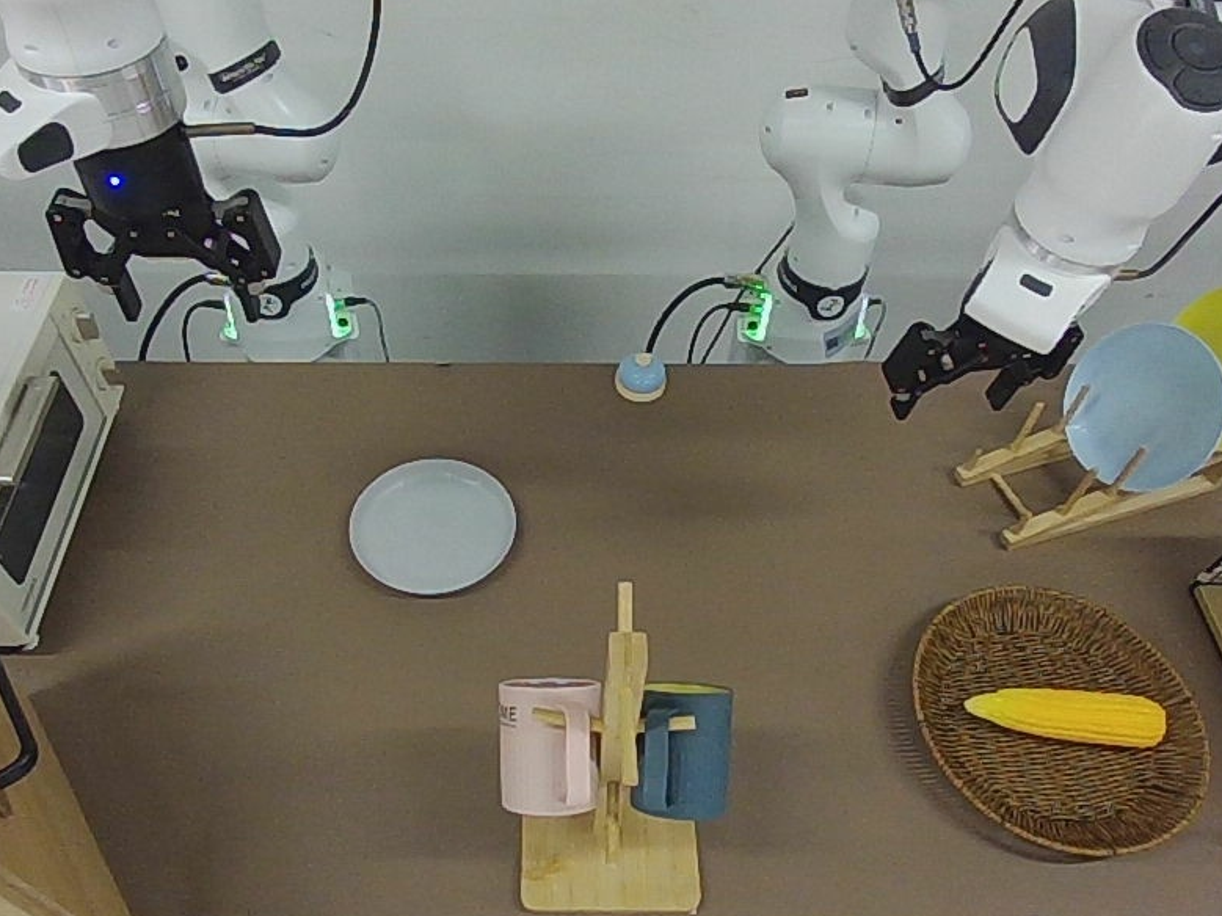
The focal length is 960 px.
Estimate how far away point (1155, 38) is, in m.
0.55
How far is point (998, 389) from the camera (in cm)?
84.6
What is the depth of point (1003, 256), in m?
0.67
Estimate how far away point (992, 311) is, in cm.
65.8
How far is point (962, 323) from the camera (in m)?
0.75
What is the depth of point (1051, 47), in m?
0.62
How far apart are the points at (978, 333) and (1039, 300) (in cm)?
8.8
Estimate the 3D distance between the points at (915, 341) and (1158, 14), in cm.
25.9
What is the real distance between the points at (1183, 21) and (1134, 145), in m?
0.07
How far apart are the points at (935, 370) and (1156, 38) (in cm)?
28.2
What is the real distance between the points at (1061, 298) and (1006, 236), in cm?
5.9
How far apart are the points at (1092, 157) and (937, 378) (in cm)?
22.2
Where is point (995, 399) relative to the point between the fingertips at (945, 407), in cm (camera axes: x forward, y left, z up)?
-0.4, -4.3, 0.6
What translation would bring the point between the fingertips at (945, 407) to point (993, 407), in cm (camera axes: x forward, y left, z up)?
0.1, -4.4, 0.0
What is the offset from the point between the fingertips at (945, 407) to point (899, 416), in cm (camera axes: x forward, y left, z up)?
-1.8, 4.7, -1.1
